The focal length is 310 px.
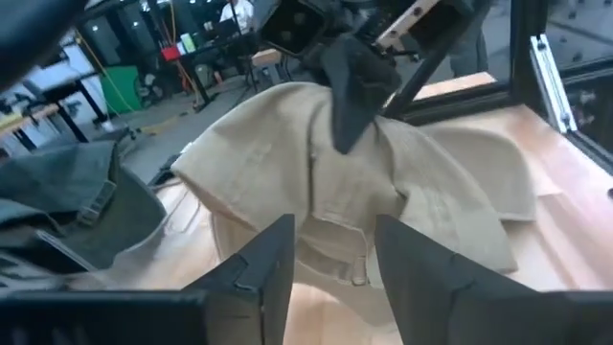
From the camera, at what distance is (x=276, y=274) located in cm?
7.1

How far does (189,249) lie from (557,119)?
0.571m

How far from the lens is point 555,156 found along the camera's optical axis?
39.8 centimetres

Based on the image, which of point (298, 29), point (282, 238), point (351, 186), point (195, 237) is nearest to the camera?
point (282, 238)

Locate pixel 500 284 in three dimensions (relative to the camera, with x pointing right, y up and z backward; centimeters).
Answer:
(3.8, -2.1, -6.0)

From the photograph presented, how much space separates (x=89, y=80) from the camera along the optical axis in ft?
13.040

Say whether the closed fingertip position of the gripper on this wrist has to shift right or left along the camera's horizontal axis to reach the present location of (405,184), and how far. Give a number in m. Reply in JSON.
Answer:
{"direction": "right", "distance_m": 0.051}

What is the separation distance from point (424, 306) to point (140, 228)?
47.8 cm

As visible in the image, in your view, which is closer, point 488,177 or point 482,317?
point 482,317

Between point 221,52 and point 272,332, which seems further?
point 221,52

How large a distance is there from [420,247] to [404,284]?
1.1 cm

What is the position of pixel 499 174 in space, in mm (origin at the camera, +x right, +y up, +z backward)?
(231, 1, -373)

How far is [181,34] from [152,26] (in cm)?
41.9

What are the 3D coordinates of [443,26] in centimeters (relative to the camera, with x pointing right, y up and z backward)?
(8.7, 9.7, -19.9)

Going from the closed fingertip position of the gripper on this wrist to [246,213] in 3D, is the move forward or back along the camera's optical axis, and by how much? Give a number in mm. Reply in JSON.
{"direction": "forward", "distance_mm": 66}

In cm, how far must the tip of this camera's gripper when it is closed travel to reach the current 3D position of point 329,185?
8.3

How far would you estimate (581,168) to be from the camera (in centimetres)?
36.6

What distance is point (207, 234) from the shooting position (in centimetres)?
48.9

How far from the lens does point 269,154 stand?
188mm

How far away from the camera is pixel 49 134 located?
3.375 meters

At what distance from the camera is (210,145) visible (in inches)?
6.97

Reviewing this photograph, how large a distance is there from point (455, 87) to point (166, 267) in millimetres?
631

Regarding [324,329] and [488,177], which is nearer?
[324,329]

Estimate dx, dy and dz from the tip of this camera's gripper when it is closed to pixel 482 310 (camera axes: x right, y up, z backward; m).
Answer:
(0.019, -0.004, 0.058)

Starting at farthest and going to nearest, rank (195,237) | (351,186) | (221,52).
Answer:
(221,52) > (195,237) > (351,186)

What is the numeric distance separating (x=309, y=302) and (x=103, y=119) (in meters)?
4.836

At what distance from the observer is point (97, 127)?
4.113 metres
